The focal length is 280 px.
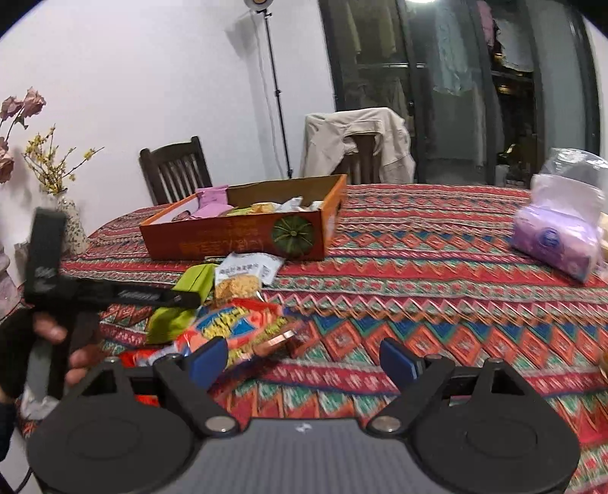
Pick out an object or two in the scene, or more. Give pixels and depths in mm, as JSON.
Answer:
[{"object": "green box", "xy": [197, 278], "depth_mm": 311}, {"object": "red noodle packet", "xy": [236, 322], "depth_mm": 240}]

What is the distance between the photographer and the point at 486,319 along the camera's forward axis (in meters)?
0.226

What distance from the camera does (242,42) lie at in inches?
60.00

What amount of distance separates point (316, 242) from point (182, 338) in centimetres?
20.2

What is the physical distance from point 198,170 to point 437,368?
142.6cm

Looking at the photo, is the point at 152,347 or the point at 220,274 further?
the point at 220,274

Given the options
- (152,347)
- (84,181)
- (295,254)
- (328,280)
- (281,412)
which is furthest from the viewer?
(84,181)

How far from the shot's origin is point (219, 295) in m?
0.298

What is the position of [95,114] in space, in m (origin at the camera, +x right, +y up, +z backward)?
(-0.756, 0.579, -0.679)

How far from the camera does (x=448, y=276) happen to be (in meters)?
0.296

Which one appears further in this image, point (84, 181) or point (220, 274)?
point (84, 181)

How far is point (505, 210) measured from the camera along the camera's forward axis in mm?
454

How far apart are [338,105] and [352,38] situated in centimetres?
58.9

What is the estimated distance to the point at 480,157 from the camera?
5.824 feet

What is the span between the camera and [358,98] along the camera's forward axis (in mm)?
1775

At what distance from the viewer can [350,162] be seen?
4.252 feet

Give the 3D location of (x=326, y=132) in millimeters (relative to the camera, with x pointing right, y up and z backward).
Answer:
(103, 686, -1242)

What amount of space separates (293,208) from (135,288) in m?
0.304
